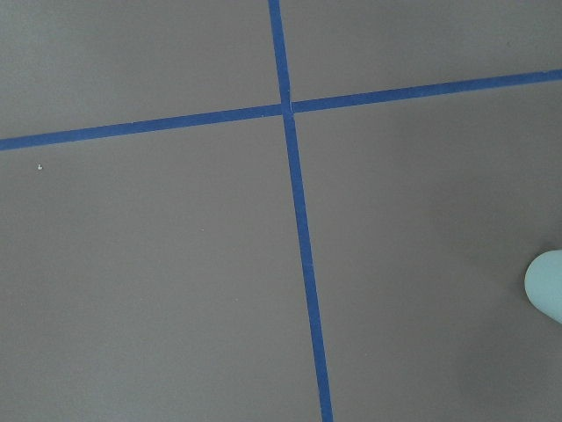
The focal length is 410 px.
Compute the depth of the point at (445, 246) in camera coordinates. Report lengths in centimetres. 36.3 cm.
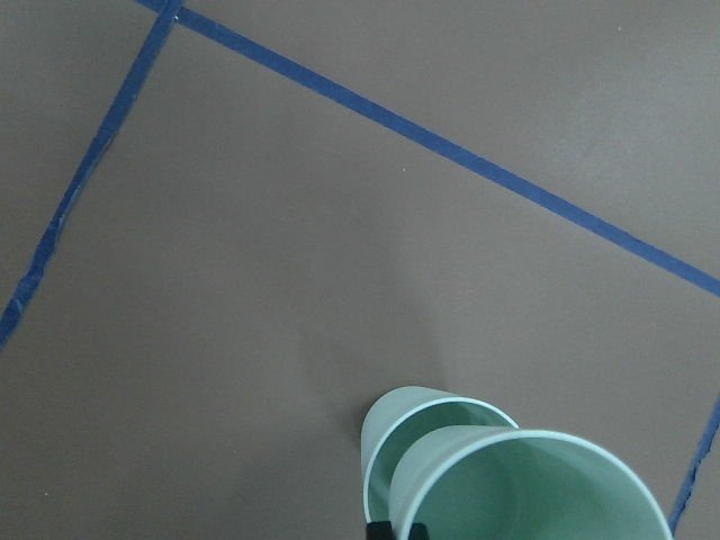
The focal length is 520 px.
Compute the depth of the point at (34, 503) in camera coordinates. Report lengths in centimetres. 27.2 cm.
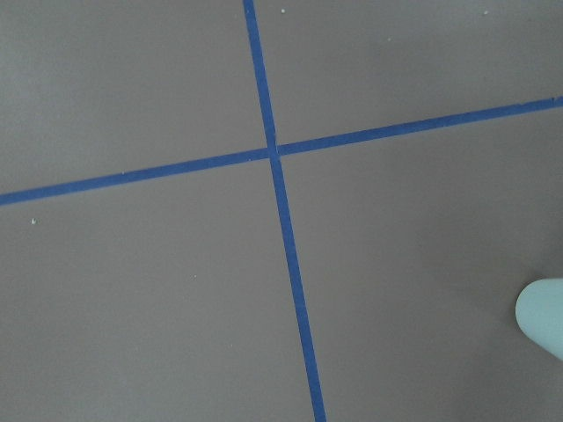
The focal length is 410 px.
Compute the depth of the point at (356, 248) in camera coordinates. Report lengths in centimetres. 37.0 cm.
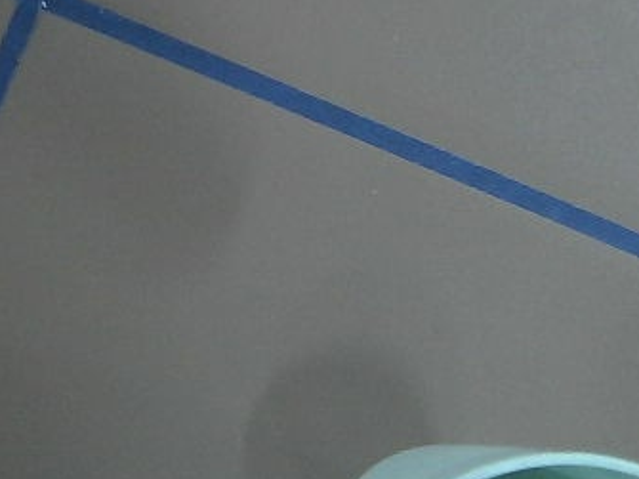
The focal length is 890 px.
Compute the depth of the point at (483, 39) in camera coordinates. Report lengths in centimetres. 37.7 cm.
